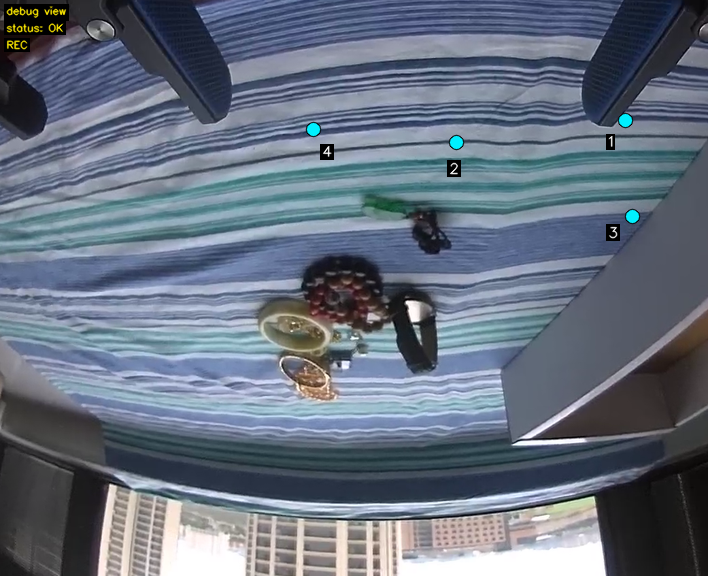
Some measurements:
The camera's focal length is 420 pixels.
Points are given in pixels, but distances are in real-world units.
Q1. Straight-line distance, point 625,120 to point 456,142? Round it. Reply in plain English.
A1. Best guess: 12 centimetres.

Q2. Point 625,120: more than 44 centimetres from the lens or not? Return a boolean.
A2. False

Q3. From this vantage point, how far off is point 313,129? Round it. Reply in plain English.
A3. Around 26 centimetres.

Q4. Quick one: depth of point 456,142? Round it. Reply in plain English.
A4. That's 26 centimetres.

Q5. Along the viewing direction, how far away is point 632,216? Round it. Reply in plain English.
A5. Somewhere near 29 centimetres.

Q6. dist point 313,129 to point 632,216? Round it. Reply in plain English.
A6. Just about 27 centimetres.

